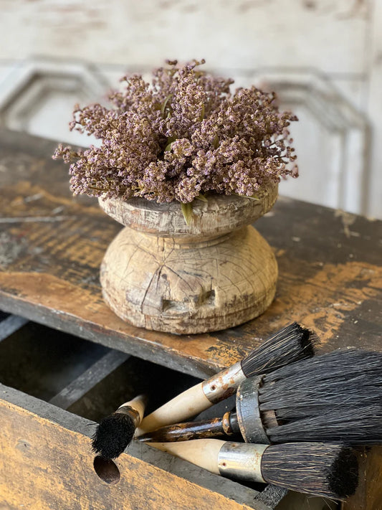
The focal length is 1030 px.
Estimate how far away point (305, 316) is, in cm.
85.1
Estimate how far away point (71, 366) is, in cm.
97.6
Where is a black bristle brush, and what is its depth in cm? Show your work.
Pixel: (276, 463)
Edge pixels: (150, 443), (357, 475)
Apparent size = sqrt((357 - 150)^2 + (475 - 443)^2) = 209 px
Physical size ≈ 14.1 cm
Distance from the camera = focal length * physical size / apparent size = 1030 * 14.1 / 209 = 69.5 cm
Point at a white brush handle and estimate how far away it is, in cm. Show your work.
Pixel: (220, 456)
Edge pixels: (147, 443), (260, 465)
Apparent size = sqrt((260 - 147)^2 + (465 - 443)^2) = 115 px
Physical size ≈ 8.2 cm
Distance from the camera = focal length * physical size / apparent size = 1030 * 8.2 / 115 = 73.4 cm
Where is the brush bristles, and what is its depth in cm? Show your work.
Pixel: (312, 468)
Edge pixels: (261, 461), (357, 475)
Apparent size = sqrt((357 - 261)^2 + (475 - 461)^2) = 97 px
Physical size ≈ 6.4 cm
Distance from the camera = focal length * physical size / apparent size = 1030 * 6.4 / 97 = 68.0 cm
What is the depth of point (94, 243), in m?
0.984
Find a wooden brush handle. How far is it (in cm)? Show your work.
Pixel: (194, 430)
Edge pixels: (139, 439), (237, 423)
Apparent size = sqrt((237 - 139)^2 + (439 - 423)^2) = 99 px
Physical size ≈ 7.4 cm
Distance from the camera = focal length * physical size / apparent size = 1030 * 7.4 / 99 = 77.0 cm
